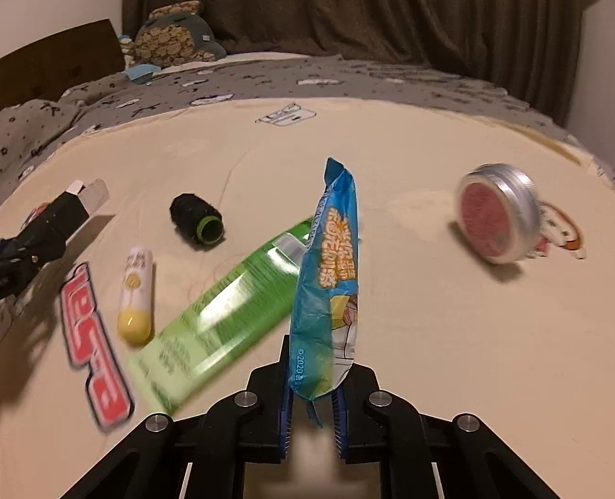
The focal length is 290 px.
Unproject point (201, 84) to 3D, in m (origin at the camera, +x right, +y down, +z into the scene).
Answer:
(-0.298, -0.478, 0.689)

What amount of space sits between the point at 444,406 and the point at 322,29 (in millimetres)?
1514

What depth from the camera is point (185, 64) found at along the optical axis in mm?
1202

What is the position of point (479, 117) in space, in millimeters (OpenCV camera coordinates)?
(302, -241, 409)

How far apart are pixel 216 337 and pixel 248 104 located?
414 mm

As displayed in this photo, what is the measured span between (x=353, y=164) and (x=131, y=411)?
0.271 metres

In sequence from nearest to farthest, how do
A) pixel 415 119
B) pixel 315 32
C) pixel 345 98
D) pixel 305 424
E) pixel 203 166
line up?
pixel 305 424, pixel 203 166, pixel 415 119, pixel 345 98, pixel 315 32

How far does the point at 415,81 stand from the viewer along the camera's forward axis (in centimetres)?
62.5

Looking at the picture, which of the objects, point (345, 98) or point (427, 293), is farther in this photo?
point (345, 98)

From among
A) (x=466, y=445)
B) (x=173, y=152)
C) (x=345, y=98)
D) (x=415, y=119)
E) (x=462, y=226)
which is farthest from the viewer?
(x=345, y=98)

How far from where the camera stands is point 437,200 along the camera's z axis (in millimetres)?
231

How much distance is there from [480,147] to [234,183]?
0.313 metres

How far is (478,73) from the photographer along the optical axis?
1090 millimetres

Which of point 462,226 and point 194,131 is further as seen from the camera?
point 194,131

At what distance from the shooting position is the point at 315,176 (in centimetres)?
25.9

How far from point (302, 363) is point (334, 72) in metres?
0.762

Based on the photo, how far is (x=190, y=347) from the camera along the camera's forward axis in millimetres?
135

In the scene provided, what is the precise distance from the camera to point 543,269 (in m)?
0.171

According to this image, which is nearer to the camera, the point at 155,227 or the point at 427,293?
the point at 427,293

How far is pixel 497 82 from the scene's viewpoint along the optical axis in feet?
3.538

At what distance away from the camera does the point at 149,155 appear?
0.340m

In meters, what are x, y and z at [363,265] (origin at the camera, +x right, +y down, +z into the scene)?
(0.035, 0.010, 0.180)

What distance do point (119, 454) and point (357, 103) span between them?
0.489 metres
